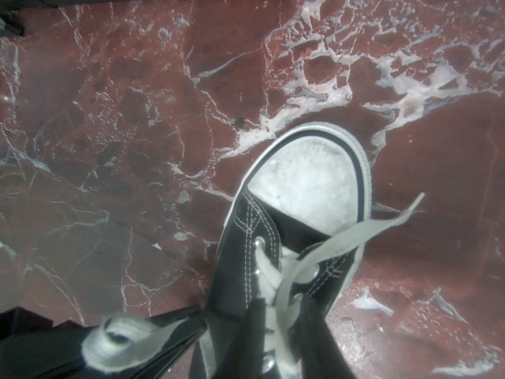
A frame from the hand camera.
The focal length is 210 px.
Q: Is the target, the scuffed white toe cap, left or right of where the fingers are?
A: Right.
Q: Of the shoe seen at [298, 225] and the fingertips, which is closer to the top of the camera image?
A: The shoe seen at [298, 225].
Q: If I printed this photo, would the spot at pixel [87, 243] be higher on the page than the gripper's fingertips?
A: Yes.
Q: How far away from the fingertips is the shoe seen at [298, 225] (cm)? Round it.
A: Around 4 cm.
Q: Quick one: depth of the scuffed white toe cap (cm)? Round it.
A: Around 12 cm.
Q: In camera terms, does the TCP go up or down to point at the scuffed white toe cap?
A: Up.
